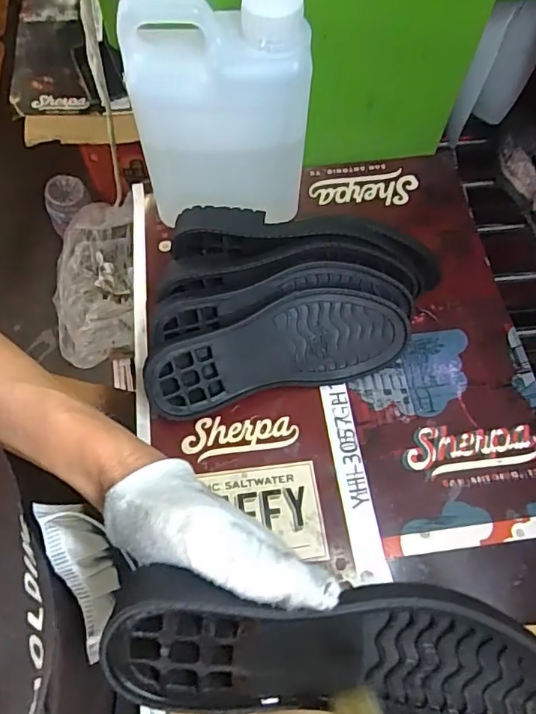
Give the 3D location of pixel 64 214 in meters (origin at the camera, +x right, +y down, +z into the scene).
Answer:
(-0.491, -0.345, 1.275)

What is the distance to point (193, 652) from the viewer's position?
0.22 meters

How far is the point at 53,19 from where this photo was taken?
4.096ft

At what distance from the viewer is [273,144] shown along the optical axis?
0.40 meters

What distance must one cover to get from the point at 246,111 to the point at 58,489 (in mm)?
287

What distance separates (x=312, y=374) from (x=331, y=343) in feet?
0.10

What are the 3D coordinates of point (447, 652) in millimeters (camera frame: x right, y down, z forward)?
(80, 131, 234)

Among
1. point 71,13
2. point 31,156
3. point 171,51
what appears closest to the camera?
point 171,51

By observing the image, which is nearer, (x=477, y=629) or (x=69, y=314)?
(x=477, y=629)

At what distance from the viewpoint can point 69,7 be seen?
128.1cm

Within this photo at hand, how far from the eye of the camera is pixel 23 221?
1748mm

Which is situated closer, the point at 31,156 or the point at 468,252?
the point at 468,252

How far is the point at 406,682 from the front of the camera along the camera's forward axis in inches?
9.55

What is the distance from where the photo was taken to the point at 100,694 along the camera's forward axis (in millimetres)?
311

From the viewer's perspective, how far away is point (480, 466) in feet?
1.32

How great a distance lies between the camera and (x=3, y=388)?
28.5 centimetres

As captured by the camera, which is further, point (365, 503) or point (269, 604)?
point (365, 503)

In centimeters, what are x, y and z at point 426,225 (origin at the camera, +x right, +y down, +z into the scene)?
(15.4, -12.7, 50.3)

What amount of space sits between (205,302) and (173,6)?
0.19 meters

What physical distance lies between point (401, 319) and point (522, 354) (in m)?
0.12

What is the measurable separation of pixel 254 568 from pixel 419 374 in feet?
0.91

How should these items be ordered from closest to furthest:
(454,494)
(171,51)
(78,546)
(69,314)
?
(78,546)
(171,51)
(454,494)
(69,314)

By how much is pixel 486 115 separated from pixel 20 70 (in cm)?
105.4
